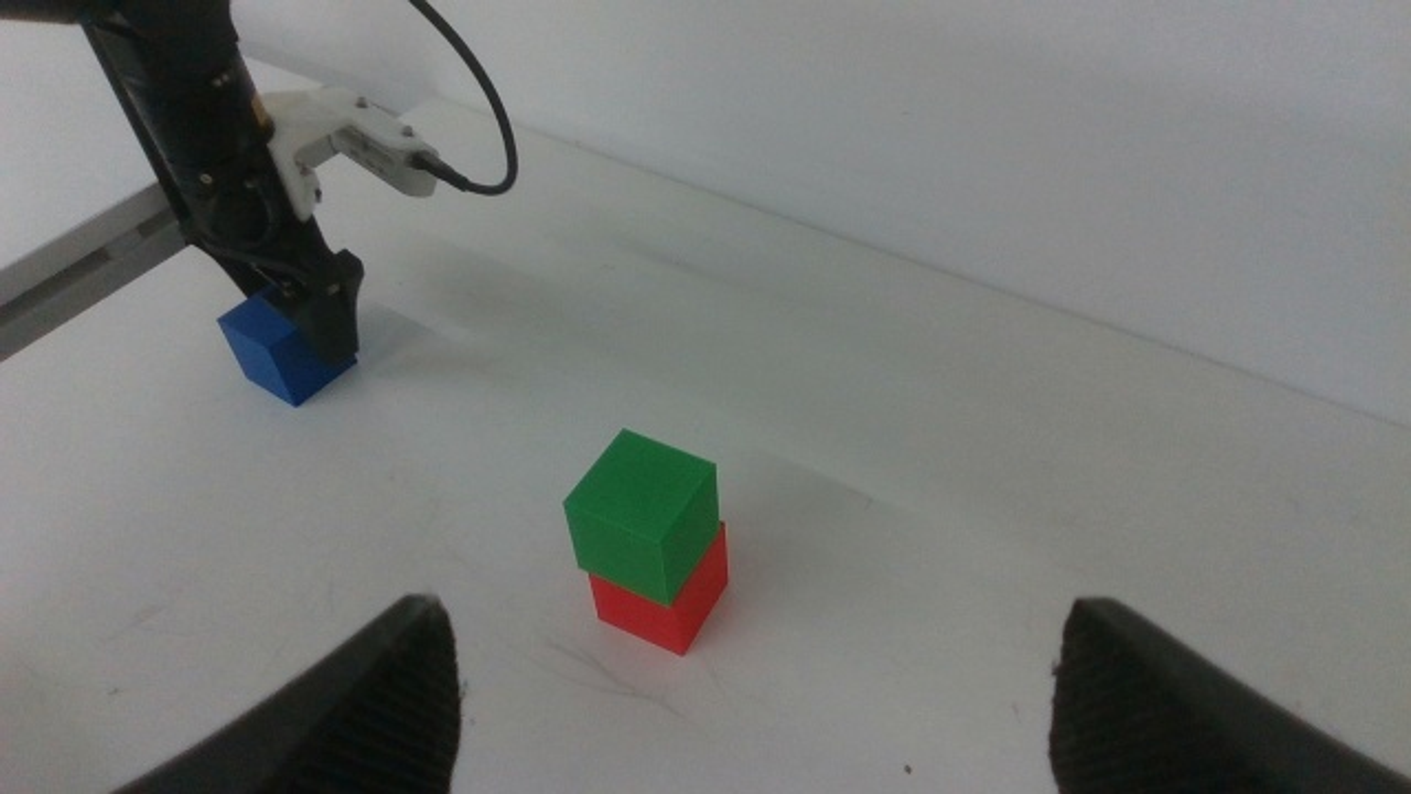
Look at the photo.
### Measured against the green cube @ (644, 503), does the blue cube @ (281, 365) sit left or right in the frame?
left

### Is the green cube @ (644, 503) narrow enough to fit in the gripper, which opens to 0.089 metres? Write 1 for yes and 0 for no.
1

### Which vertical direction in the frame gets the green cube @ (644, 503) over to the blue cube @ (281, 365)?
up

